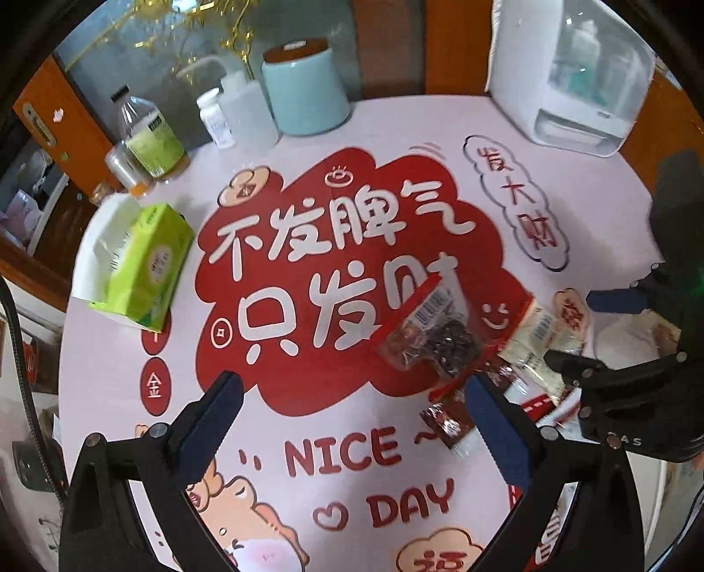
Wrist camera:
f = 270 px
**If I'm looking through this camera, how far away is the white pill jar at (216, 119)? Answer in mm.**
292 millimetres

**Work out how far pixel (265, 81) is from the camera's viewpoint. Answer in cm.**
25.7 centimetres

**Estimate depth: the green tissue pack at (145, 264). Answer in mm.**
214 millimetres

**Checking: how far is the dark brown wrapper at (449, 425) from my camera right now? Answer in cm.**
17.5 centimetres

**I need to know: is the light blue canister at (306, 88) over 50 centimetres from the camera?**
No

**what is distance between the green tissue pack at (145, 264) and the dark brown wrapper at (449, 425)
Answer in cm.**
30.9 centimetres

